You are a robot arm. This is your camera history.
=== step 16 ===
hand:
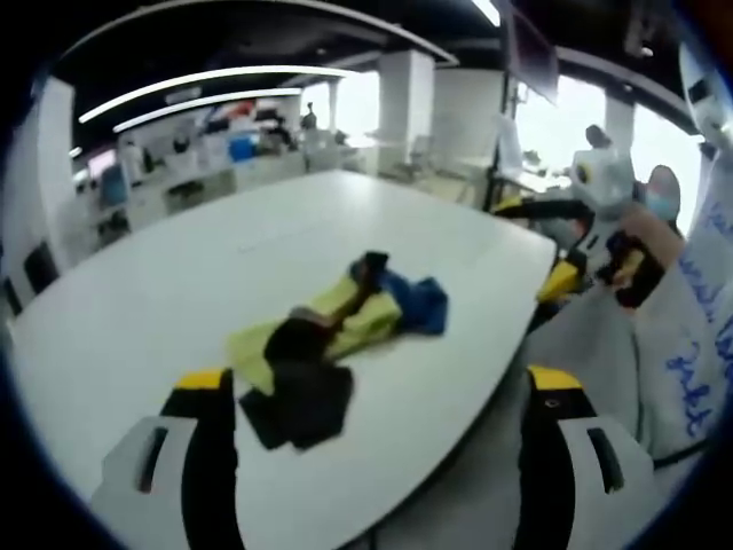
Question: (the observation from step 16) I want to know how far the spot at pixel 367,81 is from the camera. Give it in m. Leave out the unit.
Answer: 4.19

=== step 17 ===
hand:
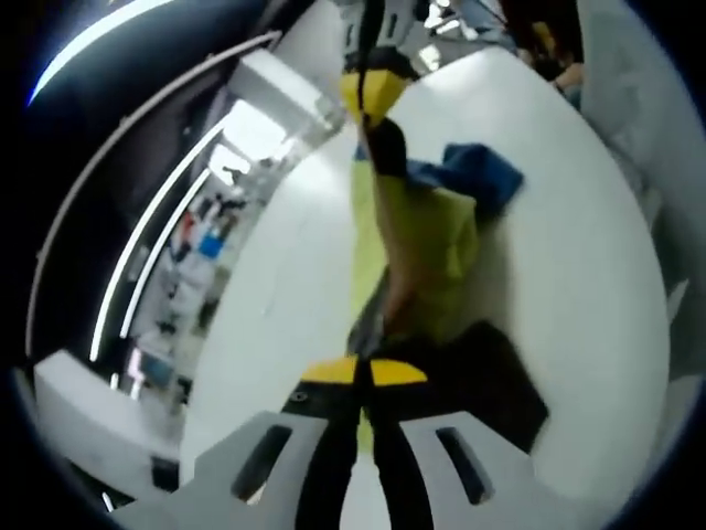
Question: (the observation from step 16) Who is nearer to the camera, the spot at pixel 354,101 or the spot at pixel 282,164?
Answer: spot at pixel 282,164

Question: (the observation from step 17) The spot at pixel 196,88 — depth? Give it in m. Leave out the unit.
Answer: 2.26

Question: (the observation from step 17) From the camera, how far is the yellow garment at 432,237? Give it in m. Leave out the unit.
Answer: 0.18

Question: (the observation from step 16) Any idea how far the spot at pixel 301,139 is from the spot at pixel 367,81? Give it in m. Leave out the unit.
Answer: 3.21

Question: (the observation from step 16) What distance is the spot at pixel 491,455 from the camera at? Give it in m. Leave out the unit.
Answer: 0.19

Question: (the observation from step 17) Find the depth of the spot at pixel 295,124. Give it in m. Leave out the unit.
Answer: 3.94

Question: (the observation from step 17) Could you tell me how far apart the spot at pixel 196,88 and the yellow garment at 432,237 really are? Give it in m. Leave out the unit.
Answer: 4.31

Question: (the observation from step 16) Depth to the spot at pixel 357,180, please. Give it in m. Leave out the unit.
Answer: 1.11

